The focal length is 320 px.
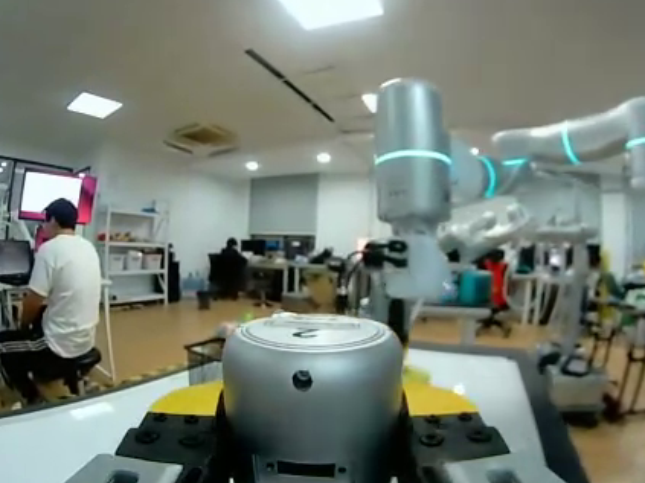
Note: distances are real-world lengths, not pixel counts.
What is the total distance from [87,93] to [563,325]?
483.3 centimetres

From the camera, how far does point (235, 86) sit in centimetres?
294.3

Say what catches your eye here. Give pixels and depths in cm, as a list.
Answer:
- probe [311, 433]: 6.7 cm

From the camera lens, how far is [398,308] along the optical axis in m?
0.41

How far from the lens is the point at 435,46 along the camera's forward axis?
2146mm

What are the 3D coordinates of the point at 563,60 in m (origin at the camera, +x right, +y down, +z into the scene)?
(2.026, -1.534, 1.822)

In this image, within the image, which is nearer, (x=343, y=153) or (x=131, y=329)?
(x=131, y=329)

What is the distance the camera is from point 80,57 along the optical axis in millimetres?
1929

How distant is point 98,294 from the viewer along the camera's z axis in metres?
1.38

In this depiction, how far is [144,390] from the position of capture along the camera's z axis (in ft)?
1.40

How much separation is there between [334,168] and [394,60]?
10.592 feet

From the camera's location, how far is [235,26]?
198.5cm

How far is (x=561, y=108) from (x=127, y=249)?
19.934 feet

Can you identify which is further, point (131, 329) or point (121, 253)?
point (121, 253)

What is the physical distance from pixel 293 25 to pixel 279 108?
153.9 centimetres

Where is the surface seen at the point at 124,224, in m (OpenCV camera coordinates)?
(-3.076, -0.271, 4.349)

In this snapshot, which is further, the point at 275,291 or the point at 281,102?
the point at 275,291

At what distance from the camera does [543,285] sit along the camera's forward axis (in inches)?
161.23
